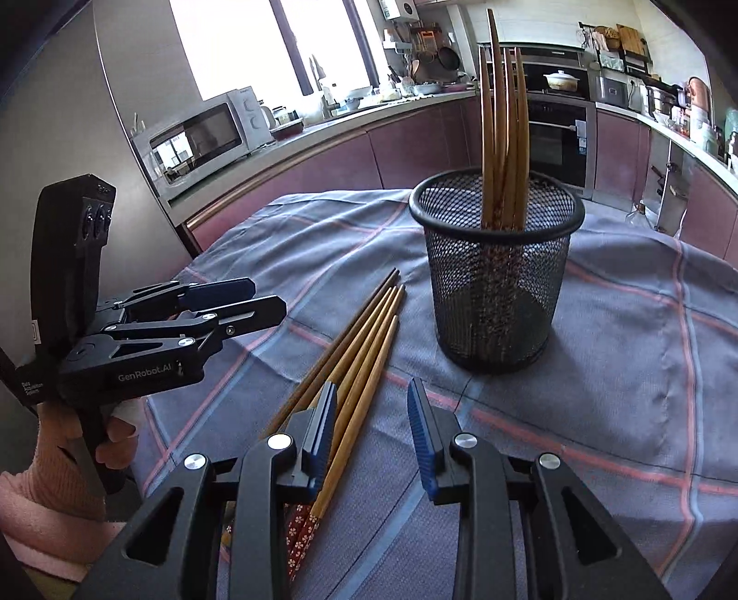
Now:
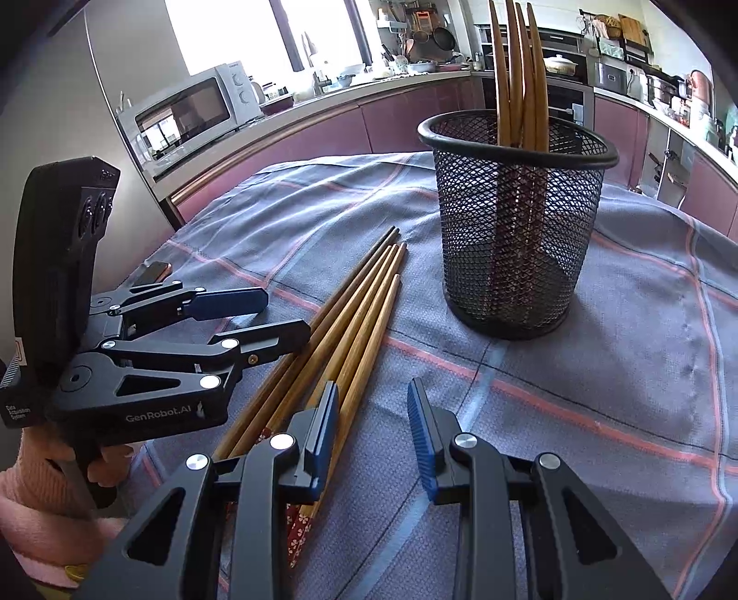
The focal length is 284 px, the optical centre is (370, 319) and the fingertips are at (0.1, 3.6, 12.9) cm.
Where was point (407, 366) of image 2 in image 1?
[401, 396]
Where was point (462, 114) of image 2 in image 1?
[451, 174]
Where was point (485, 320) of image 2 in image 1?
[467, 358]
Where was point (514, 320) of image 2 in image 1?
[492, 359]
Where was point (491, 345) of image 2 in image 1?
[473, 379]
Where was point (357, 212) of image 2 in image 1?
[362, 253]
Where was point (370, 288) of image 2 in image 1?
[372, 327]
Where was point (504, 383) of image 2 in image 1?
[481, 412]
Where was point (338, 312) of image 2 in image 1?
[345, 348]
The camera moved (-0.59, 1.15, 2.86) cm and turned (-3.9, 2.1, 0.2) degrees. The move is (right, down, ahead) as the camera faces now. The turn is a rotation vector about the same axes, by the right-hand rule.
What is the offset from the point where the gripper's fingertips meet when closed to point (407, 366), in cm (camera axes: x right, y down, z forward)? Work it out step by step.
Match in image 1: (401, 396)
Lens distortion: small
Without the rotation = (401, 396) rotated by (3.9, -2.1, -0.2) degrees = (390, 375)
Parallax in x = 390 - 407 = -17 px
Pixels from centre = 390 - 370 = 20 px
Depth = (focal length · move right - pixels from centre · move ahead) / parallax = (284 · (-0.59) - 20 · 2.86) / (-17) = (-167.56 - 57.2) / (-17) = -224.76 / (-17) = 13.2 cm
Right of the camera = (x - centre x) · depth / focal length = (407 - 370) · 13.2 / 284 = 1.7 cm
Down from the camera = (y - centre y) · depth / focal length = (366 - 319) · 13.2 / 284 = 2.2 cm
From the fingertips = (right, down, depth) - fingertips = (1.7, 2.2, 13.2) - (0.1, 3.6, 12.9) = (1.6, -1.4, 0.3) cm
Would the fingertips close on that exact spot? maybe
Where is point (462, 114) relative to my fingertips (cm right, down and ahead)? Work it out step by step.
Match in image 1: (451, 174)
Lens distortion: too large to triangulate
Depth ≈ 11.4 cm
Right of the camera ≈ 4.8 cm
Down from the camera ≈ -10.8 cm
From the fingertips = (right, down, depth) - fingertips = (4.8, -10.8, 11.4) - (0.1, 3.6, 12.9) = (4.7, -14.4, -1.5) cm
Would the fingertips close on that exact spot? no
